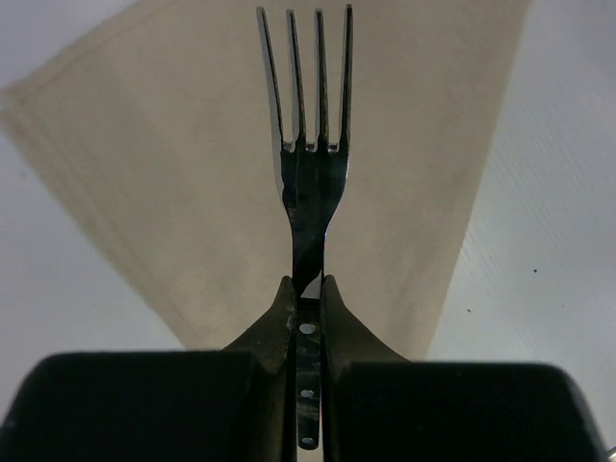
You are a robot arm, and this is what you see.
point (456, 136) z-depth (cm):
28.0
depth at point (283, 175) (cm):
12.7
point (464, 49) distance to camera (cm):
26.7
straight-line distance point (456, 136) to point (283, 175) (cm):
20.0
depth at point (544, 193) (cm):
29.6
